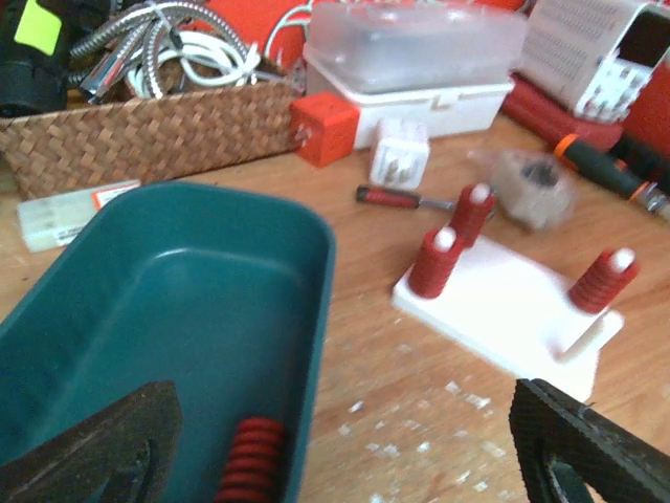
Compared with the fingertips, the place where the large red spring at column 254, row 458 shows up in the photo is lower.
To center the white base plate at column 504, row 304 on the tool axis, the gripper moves 13 centimeters right and 11 centimeters down.
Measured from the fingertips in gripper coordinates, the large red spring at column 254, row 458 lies 5 centimeters left, 11 centimeters down and 7 centimeters forward.
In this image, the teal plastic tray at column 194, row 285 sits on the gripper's left.
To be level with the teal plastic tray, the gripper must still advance 20 centimeters.
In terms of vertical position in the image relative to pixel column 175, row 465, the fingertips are further up.
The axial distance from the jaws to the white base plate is 22 centimeters.
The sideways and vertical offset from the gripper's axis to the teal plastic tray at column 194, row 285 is 12 centimeters left and 9 centimeters down.
